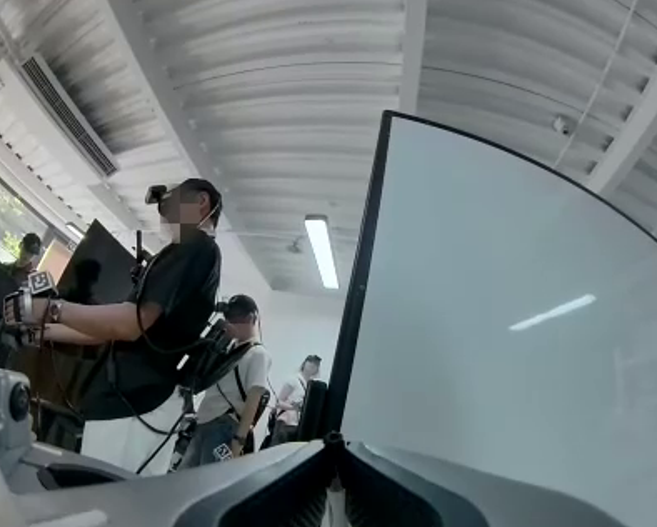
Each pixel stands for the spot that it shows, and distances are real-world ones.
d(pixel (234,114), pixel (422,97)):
136 cm
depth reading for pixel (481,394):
23 cm
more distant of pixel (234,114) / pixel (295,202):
pixel (295,202)
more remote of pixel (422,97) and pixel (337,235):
pixel (337,235)
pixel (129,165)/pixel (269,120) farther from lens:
pixel (129,165)
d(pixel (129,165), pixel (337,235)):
245 cm
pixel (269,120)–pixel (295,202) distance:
85 cm
